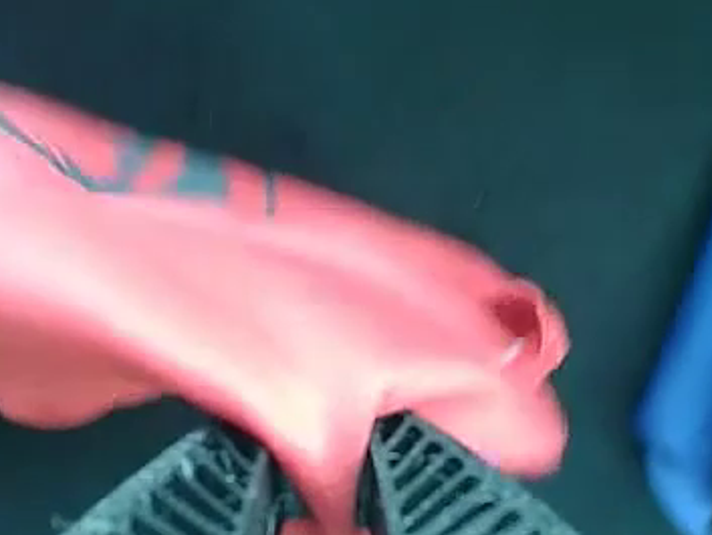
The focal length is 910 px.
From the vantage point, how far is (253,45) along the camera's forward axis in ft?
1.124

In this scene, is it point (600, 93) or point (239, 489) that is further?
point (600, 93)

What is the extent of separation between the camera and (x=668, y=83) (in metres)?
0.352

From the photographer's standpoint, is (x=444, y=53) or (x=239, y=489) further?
(x=444, y=53)

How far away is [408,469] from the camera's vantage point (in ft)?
0.371

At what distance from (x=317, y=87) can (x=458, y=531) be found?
0.262m

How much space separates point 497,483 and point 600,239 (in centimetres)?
25.0

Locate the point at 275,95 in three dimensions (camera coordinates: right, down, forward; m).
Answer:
(-0.030, -0.064, 0.341)

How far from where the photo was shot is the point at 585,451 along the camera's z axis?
12.95 inches

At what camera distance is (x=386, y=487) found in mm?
109

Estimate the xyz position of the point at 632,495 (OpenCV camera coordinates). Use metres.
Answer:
(0.098, 0.081, 0.328)

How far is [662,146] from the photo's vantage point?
1.144 feet

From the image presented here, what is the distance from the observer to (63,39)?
338 millimetres

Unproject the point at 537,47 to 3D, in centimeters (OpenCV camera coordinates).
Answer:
(7.0, -8.4, 35.1)

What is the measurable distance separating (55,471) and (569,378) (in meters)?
0.184

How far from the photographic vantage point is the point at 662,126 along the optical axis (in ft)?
1.148

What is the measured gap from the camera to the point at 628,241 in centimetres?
34.2

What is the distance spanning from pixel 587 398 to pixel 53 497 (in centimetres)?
19.0

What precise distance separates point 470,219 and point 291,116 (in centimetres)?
7.7

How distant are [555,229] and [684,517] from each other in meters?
0.110

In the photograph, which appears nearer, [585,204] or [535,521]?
[535,521]
